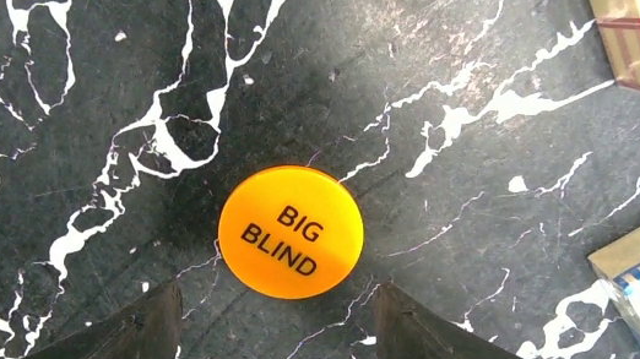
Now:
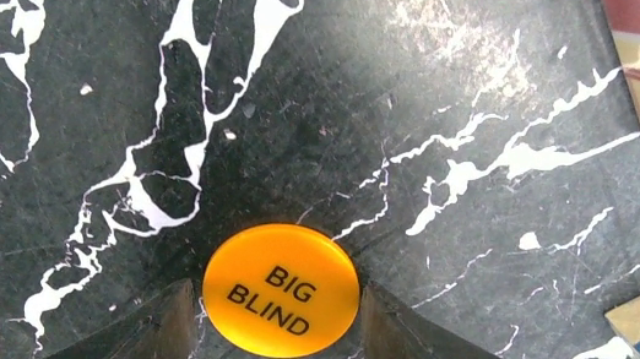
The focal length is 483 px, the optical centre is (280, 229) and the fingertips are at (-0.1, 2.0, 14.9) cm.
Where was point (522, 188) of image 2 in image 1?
[510, 132]
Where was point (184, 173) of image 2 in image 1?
[206, 116]
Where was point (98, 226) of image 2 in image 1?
[124, 168]
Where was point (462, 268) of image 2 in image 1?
[457, 211]
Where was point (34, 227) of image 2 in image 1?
[65, 169]
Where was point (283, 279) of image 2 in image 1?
[293, 219]
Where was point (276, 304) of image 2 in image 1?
[286, 244]
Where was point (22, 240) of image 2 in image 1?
[53, 182]
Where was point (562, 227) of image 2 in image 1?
[546, 170]
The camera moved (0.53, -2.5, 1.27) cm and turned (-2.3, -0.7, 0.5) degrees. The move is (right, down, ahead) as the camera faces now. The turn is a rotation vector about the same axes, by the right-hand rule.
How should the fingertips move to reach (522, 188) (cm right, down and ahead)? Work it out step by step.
Match in image 1: (510, 132)
Lens distortion: small
Without the rotation = (510, 132) rotated by (2.3, 0.7, -0.5) degrees = (518, 109)
Shift in y = 109 − 188 = -79 px
Pixels from centre = 109 − 229 = -120 px
Depth = (focal length × move down − pixels from centre × move ahead) / shift = (483 × (-2.5) − (-120) × 1.27) / (-79) = (-1207.5 − (-152.4)) / (-79) = -1055.1 / (-79) = 13.4 cm
Right of the camera = (x − centre x) × depth / focal length = (522 − 280) × 13.4 / 483 = 6.7 cm
Down from the camera = (y − centre y) × depth / focal length = (188 − 229) × 13.4 / 483 = -1.1 cm
From the fingertips = (right, down, depth) − fingertips = (6.7, -1.1, 13.4) − (-0.1, 2.0, 14.9) = (6.8, -3.1, -1.5) cm
Is that point where the fingertips would close? no
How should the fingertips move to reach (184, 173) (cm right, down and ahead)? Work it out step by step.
Match in image 1: (206, 116)
Lens distortion: small
Without the rotation = (206, 116) rotated by (2.3, 0.7, -0.5) degrees = (210, 96)
Shift in y = 96 − 173 = -77 px
Pixels from centre = 96 − 229 = -133 px
Depth = (focal length × move down − pixels from centre × move ahead) / shift = (483 × (-2.5) − (-133) × 1.27) / (-77) = (-1207.5 − (-168.91)) / (-77) = -1038.59 / (-77) = 13.5 cm
Right of the camera = (x − centre x) × depth / focal length = (184 − 280) × 13.5 / 483 = -2.7 cm
Down from the camera = (y − centre y) × depth / focal length = (173 − 229) × 13.5 / 483 = -1.6 cm
From the fingertips = (right, down, depth) − fingertips = (-2.7, -1.6, 13.5) − (-0.1, 2.0, 14.9) = (-2.6, -3.6, -1.4) cm
Is that point where the fingertips would close? no
